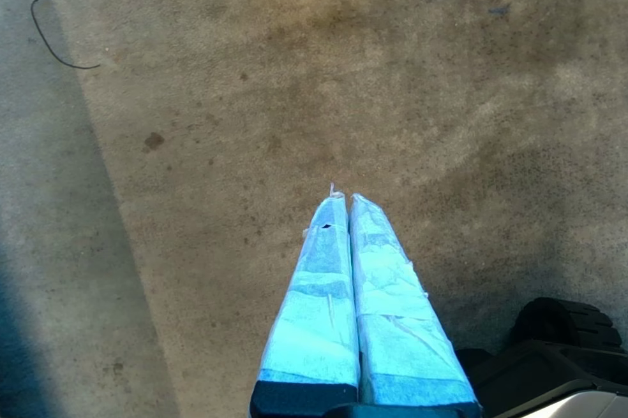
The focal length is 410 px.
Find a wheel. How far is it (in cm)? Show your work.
Position in the image: (560, 321)
Edges: (517, 319), (613, 327)
Size in pixels = √((613 - 517)² + (327 - 319)²) = 96 px
True size ≈ 11.2 cm
Depth = focal length × true size / size in pixels = 410 × 11.2 / 96 = 47.8 cm
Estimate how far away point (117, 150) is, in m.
0.518
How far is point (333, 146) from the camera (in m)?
0.515
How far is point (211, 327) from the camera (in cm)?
57.4
